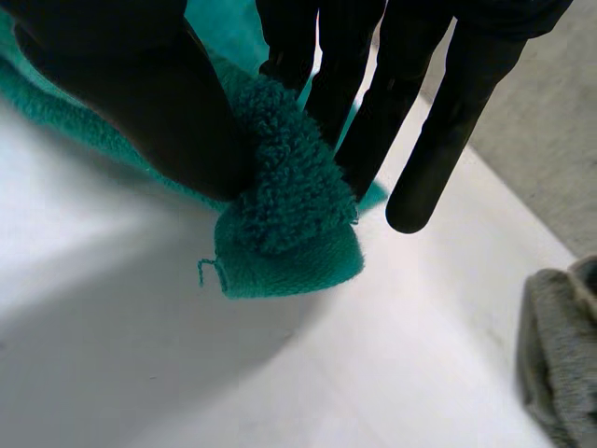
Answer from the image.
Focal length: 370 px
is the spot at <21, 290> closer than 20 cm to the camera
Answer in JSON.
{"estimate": true}
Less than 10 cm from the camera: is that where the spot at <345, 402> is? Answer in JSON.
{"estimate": false}
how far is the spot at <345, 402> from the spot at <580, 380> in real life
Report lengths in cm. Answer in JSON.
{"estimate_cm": 15.3}
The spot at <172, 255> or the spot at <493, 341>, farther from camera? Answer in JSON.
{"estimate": "spot at <493, 341>"}
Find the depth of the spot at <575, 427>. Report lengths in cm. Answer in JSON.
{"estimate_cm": 22.3}
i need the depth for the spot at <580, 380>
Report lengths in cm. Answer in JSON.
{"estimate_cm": 21.8}
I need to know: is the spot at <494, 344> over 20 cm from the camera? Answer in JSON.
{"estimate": true}
